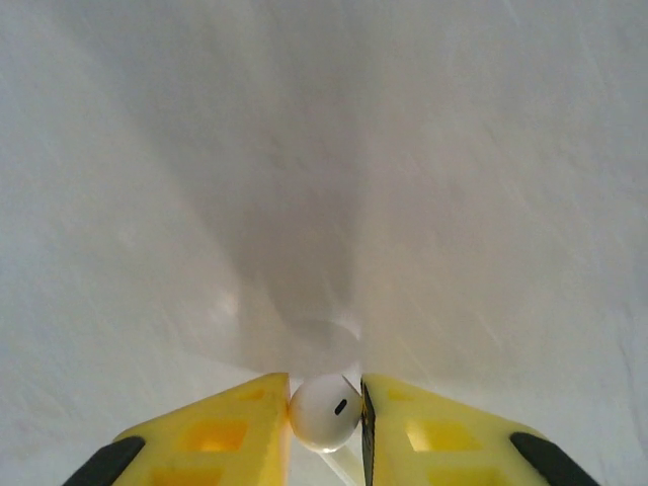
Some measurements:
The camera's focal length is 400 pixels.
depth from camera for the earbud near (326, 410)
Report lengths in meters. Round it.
0.08 metres
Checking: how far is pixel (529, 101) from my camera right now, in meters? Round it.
0.07 metres
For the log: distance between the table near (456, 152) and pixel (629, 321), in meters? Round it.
0.06 metres
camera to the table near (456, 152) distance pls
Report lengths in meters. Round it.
0.08 metres
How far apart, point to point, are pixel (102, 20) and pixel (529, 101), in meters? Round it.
0.08 metres
